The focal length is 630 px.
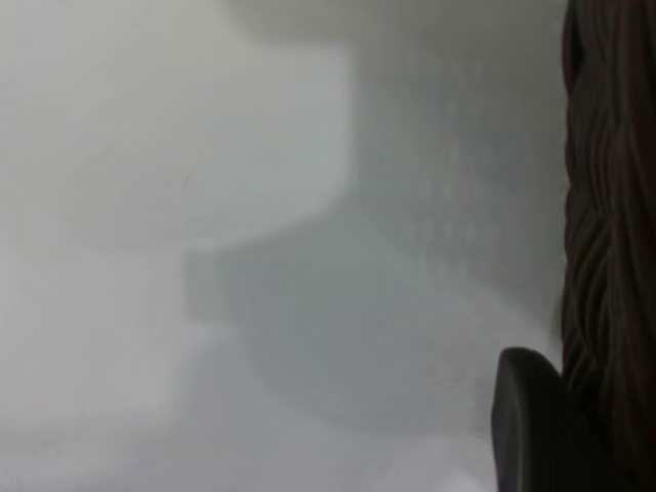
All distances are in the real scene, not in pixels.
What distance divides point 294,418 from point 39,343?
3.22 inches

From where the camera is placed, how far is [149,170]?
7.11 inches

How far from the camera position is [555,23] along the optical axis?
170 millimetres

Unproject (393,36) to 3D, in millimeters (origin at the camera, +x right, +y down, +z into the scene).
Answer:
(16, -59, 171)

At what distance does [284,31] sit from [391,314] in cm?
8.7

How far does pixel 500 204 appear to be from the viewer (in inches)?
7.21

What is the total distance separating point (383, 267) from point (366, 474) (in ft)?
0.231

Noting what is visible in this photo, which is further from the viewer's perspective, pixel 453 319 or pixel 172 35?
pixel 453 319

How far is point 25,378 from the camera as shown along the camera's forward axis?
19.7 cm

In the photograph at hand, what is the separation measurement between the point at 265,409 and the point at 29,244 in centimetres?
8.7

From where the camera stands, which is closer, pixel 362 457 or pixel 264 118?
pixel 264 118

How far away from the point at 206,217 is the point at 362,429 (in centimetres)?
8.3

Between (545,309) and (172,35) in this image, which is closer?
(172,35)

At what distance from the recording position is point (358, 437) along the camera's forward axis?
202 mm

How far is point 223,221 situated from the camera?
0.605 feet

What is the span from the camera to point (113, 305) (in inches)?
7.52

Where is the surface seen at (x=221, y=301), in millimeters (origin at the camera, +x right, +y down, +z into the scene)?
(-34, 15, 191)

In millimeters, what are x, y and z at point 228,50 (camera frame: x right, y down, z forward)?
(-29, -55, 172)

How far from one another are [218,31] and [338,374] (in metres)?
0.107

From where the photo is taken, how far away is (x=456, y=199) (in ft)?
0.599

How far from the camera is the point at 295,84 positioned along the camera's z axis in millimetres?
174
